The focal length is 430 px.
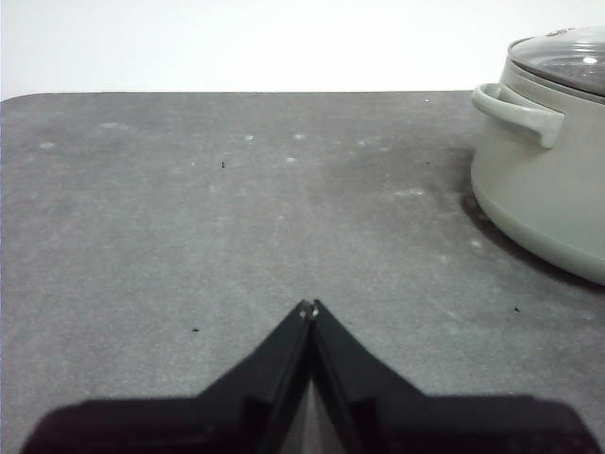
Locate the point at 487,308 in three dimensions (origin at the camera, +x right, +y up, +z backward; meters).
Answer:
(0.123, -0.056, -0.297)

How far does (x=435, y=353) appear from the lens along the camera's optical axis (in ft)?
0.868

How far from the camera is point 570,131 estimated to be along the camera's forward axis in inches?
10.87

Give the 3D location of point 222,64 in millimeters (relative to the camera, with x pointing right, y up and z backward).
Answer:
(-138, 259, -685)

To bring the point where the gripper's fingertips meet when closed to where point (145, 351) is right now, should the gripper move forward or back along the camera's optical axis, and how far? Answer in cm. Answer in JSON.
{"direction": "forward", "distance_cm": 12.7}

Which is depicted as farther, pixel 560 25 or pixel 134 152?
pixel 560 25

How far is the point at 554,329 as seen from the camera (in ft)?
0.926

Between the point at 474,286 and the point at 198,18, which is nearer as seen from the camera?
the point at 474,286

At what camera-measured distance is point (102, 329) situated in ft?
0.895

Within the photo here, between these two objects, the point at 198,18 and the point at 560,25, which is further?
the point at 560,25

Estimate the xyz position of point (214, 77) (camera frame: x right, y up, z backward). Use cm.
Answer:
(-15.4, 24.3, -69.4)

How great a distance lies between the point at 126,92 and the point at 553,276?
64.9 cm

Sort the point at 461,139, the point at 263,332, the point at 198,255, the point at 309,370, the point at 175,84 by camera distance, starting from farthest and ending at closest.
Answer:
the point at 175,84, the point at 461,139, the point at 198,255, the point at 263,332, the point at 309,370

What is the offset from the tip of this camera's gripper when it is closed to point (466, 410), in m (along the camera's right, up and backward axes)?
(0.020, 0.004, 0.078)

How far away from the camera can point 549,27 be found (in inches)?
28.16

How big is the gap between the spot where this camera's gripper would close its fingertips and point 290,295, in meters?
0.173

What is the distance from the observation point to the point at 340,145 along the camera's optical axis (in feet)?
1.743

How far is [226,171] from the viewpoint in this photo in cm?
46.2

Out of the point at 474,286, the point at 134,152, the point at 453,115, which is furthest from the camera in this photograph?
the point at 453,115

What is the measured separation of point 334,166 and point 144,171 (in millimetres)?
203

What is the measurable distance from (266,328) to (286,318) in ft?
0.557

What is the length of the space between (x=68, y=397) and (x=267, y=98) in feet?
1.773

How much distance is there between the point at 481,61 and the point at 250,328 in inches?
26.14

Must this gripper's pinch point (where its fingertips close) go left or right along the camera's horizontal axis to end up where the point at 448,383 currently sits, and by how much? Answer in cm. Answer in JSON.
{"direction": "right", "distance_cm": 7.9}

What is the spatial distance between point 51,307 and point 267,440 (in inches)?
10.75

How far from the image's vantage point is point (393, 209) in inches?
15.93

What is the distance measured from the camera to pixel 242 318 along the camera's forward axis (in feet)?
0.931
